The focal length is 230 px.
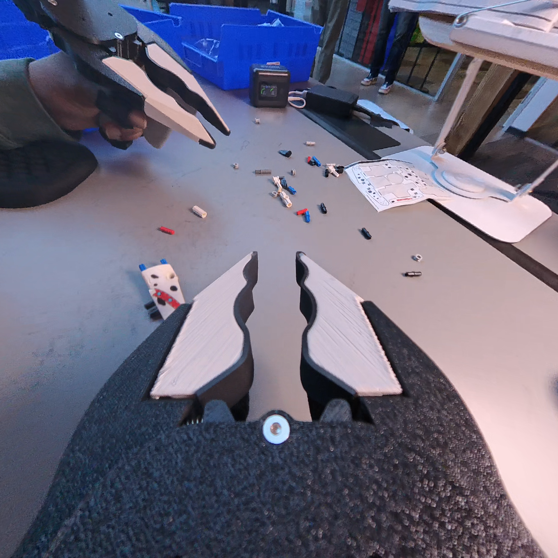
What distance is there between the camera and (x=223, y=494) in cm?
4.3

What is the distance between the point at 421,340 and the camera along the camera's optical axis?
20.2 centimetres

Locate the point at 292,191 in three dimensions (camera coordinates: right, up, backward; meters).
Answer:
(0.017, 0.116, -0.309)

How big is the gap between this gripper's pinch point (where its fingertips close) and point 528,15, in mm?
357

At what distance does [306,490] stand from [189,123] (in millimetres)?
277

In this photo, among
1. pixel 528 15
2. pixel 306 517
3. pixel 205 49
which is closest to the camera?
pixel 306 517

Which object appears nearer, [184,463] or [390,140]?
[184,463]

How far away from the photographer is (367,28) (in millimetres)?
3691

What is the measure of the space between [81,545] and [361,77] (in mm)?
4762

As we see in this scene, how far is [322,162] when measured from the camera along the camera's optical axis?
374 mm

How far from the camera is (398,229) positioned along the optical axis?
0.29 metres

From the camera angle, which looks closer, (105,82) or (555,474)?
(555,474)

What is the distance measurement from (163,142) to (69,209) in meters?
0.12

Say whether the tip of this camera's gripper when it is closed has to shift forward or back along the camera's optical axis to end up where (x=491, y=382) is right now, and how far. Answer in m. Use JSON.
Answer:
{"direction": "forward", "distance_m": 0.033}

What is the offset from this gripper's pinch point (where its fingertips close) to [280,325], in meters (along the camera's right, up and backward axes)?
(0.001, -0.053, -0.044)

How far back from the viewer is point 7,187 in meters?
0.23

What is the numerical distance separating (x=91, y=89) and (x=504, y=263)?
0.48 meters

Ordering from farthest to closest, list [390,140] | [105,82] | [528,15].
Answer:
[390,140] > [528,15] > [105,82]

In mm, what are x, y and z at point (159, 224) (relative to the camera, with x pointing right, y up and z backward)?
(-128, 59, -252)

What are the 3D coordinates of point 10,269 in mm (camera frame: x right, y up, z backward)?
(-229, 8, -200)

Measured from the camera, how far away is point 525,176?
6.690ft

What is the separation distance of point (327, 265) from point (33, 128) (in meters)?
0.35

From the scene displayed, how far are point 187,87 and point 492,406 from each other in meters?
0.38

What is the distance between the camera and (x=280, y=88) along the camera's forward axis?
0.46 m

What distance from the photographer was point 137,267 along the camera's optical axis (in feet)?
0.71

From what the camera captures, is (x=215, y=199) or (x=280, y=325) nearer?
(x=280, y=325)

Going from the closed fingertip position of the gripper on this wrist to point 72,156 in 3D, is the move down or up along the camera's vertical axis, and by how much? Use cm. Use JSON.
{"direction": "up", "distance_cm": 13.2}
